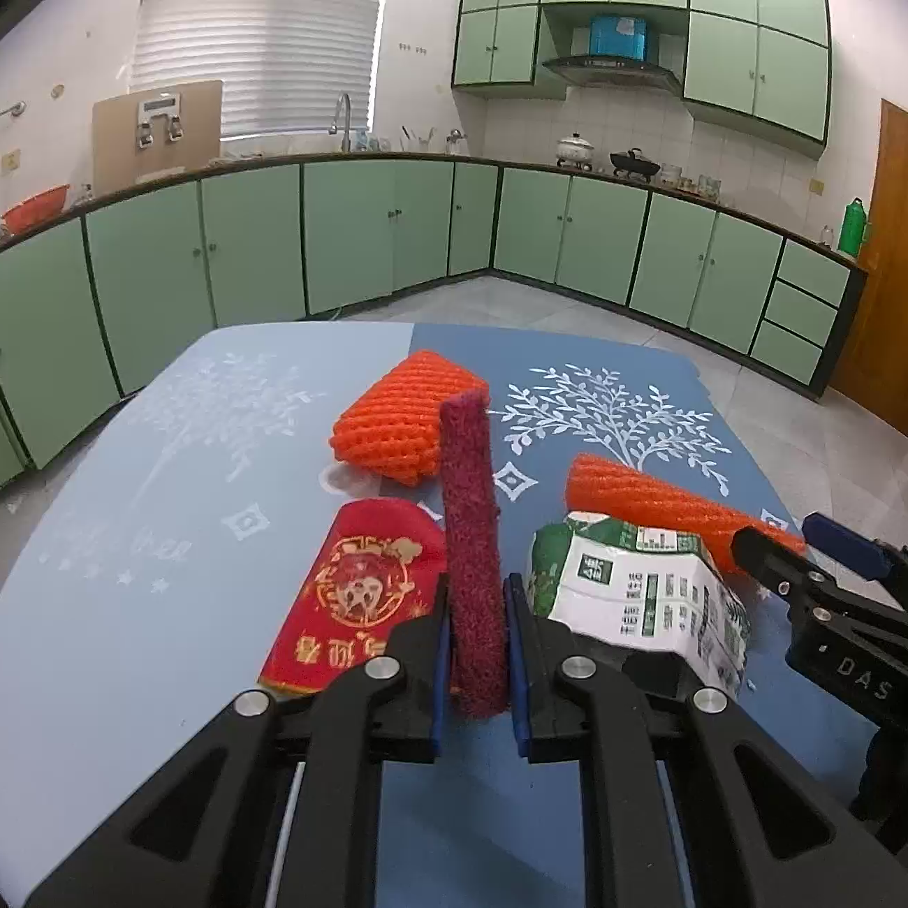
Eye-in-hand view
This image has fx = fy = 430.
Q: How far should the jaws open to grab the dark maroon foam strip near (471, 502) (cm)? Roughly is fine. Spell it out.
A: One centimetre
Q: Work out how far the dark maroon foam strip near (471, 502) is from the camera's viewpoint. Use cm. Roughly is fine. Spell it out.
A: Nine centimetres
